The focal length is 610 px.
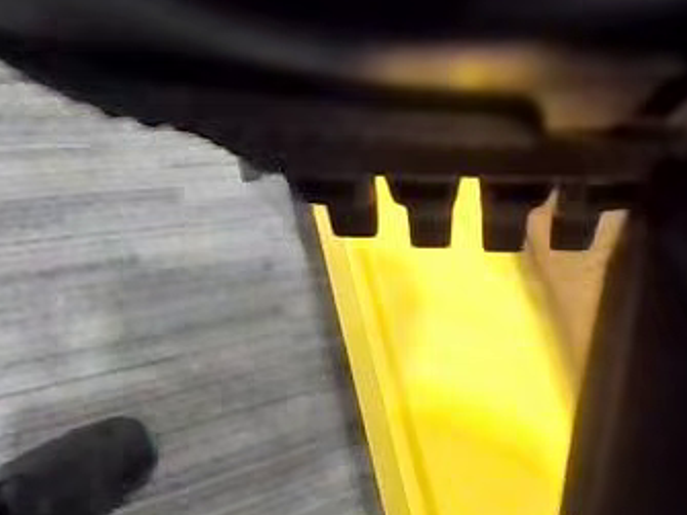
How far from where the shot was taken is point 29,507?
437 millimetres

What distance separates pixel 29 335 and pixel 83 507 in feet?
0.596

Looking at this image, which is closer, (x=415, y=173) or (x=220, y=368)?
(x=415, y=173)

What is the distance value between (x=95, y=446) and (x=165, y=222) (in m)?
0.235

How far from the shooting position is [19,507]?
1.427ft

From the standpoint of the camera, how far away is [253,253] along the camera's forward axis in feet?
2.146

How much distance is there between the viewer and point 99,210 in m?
0.625

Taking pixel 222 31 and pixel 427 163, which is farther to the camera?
pixel 427 163

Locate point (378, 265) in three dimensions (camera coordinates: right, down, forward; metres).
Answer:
(0.027, 0.007, 0.464)

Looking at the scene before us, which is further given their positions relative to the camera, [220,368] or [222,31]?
[220,368]

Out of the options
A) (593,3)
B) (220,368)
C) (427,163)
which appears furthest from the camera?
(220,368)

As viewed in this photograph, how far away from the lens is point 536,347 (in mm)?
468

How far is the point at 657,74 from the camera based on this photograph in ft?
0.157

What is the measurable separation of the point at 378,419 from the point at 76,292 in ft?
1.000

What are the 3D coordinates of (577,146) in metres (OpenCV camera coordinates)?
(0.024, -0.012, 0.061)

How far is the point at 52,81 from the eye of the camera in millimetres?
66

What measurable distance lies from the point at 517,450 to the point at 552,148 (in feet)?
1.381

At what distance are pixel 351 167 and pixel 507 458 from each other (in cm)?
40.9

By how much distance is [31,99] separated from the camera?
2.101 feet

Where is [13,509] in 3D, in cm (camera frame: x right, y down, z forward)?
(-20.1, 15.9, 43.4)

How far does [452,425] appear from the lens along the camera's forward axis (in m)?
0.436

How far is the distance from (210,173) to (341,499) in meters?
0.349

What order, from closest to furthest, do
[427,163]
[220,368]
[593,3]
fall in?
[593,3] → [427,163] → [220,368]
